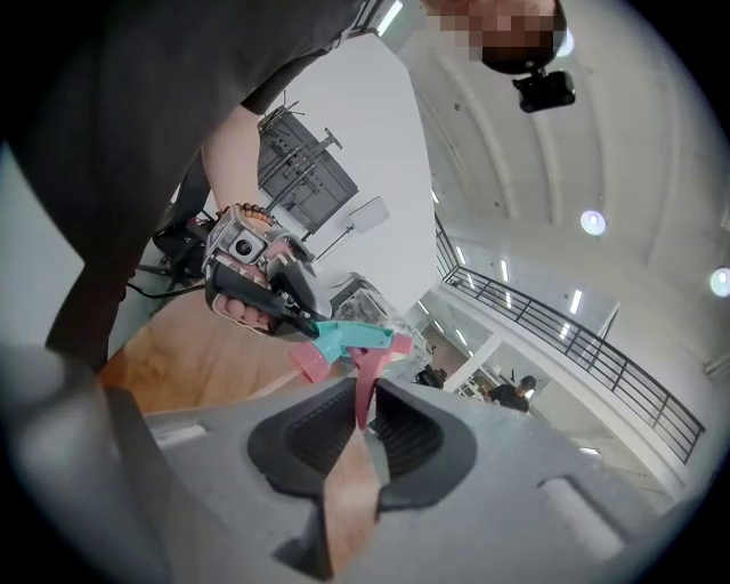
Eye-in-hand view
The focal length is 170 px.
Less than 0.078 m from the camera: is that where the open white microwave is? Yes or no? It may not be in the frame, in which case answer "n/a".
n/a
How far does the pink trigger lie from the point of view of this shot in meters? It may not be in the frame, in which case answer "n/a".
About 0.11 m from the camera.
